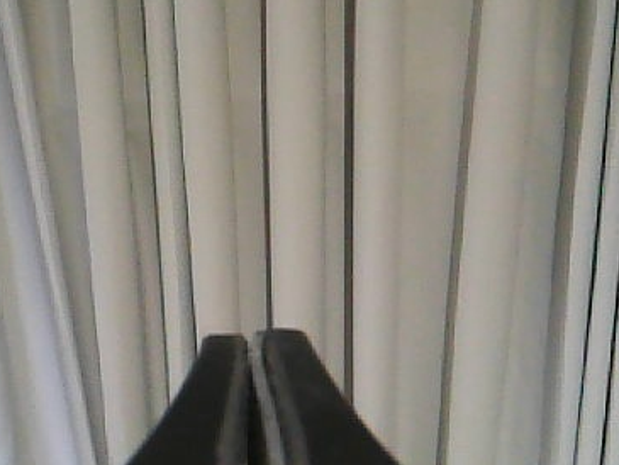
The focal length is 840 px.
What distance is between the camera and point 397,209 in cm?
111.2

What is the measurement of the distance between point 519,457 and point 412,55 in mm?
635

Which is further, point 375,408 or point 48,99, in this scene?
point 375,408

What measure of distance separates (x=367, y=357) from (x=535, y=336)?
240mm

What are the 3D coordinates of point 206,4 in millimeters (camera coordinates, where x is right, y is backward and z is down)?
(-119, -958, -265)

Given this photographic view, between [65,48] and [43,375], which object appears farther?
[43,375]

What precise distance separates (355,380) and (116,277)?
37.0cm

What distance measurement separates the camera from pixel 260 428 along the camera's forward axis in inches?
4.22

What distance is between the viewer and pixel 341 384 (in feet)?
4.116

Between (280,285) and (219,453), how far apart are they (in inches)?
42.70

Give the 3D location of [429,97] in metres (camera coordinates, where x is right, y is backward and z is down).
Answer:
(0.156, -1.091, -0.175)

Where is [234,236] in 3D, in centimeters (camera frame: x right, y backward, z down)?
(-9.9, -113.3, 0.6)

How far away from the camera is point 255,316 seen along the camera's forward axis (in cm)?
121.0

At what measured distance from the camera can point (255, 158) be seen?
1.130 meters

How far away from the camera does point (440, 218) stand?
1.165 m

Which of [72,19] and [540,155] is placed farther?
[540,155]

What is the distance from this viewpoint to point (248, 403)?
0.338ft

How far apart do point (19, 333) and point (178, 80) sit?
0.415m

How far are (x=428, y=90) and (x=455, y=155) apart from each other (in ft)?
0.330

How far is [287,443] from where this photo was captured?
0.089 metres

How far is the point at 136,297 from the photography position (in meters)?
1.175
